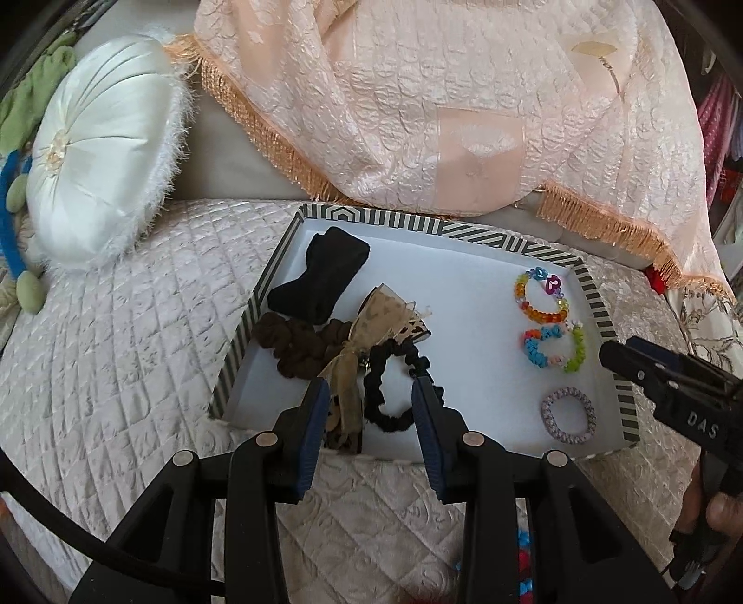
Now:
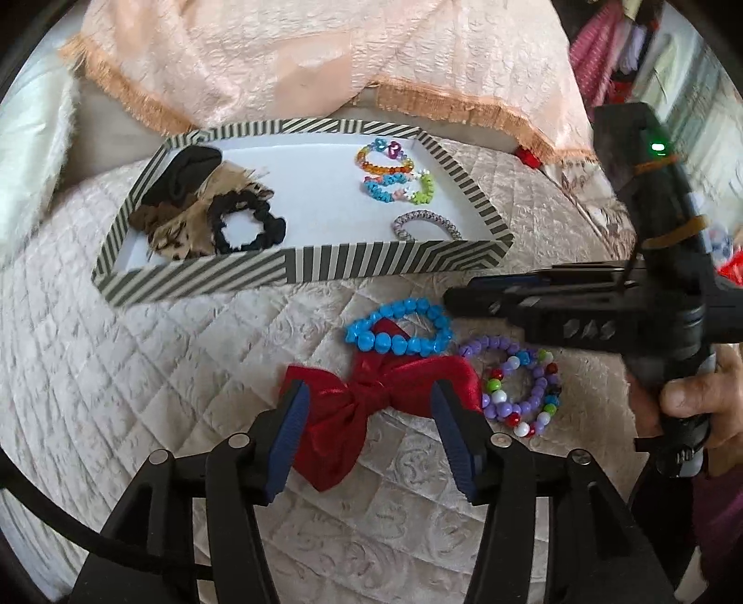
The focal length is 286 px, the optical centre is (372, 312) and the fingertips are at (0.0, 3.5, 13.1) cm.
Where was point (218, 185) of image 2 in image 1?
[374, 324]
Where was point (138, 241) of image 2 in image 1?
[260, 352]
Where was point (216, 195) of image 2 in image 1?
[373, 346]
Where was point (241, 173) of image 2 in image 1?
[400, 306]
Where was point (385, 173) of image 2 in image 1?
[542, 323]
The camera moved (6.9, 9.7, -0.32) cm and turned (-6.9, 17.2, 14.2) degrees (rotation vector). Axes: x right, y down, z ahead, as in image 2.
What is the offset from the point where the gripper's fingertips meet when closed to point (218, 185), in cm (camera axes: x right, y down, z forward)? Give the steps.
Same point in image 1: (374, 324)
Lens distortion: too large to triangulate
Depth by eye ~ 19.2 cm
Right of the camera ~ -12.5 cm
Down from the camera ~ -10.3 cm
From the fingertips = (right, down, depth) - fingertips = (-12.5, -10.3, 19.2) - (0.0, 3.5, 13.1) = (-12.5, -13.8, 6.1) cm
Between the fingers? no
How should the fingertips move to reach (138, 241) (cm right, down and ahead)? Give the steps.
Same point in image 1: (260, 352)
Lens distortion: too large to triangulate
Depth by eye ~ 18.2 cm
Right of the camera ~ -20.5 cm
Down from the camera ~ -6.1 cm
From the fingertips = (right, down, depth) - fingertips = (-20.5, -6.1, 18.2) - (0.0, 3.5, 13.1) = (-20.5, -9.6, 5.1) cm
Between the fingers? no
